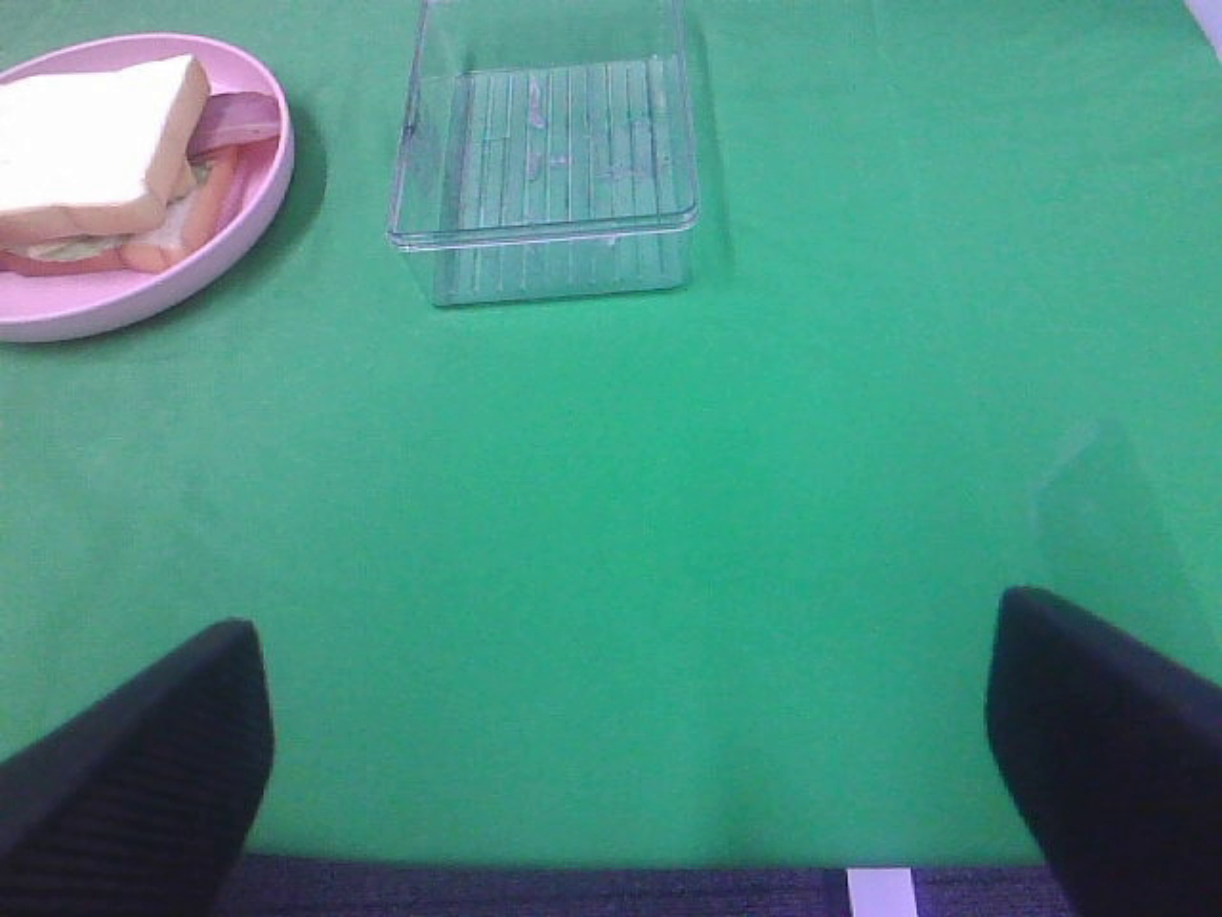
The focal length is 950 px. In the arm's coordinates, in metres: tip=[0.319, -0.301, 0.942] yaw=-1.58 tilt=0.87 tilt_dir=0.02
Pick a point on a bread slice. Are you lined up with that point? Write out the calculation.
Bread slice: pixel (90, 142)
Spot straight below the gripper: (617, 844)
Offset right in the picture ≈ -0.244 m
Offset up in the picture ≈ 0.306 m
Picture right, in the arm's axes = (cos(yaw), sin(yaw)) = (cos(-1.58), sin(-1.58)) = (-0.009, -1.000)
Picture up, in the arm's axes = (-sin(yaw), cos(yaw)) = (1.000, -0.009)
Move = offset right × picture right + offset up × picture up = -0.244 × (-0.009, -1.000) + 0.306 × (1.000, -0.009) = (0.308, 0.241) m
Target = tip + move = (0.319, -0.301) + (0.308, 0.241) = (0.627, -0.060) m
Distance to move = √(0.308² + 0.241²) = 0.391 m
Lined up (within 0.02 m)? 0.391 ≥ 0.02, so no
